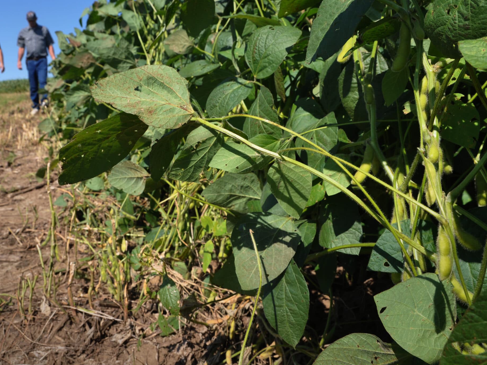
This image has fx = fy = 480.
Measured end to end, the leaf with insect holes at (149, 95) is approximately 9 centimeters.
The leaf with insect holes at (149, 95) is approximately 5 centimeters in width.
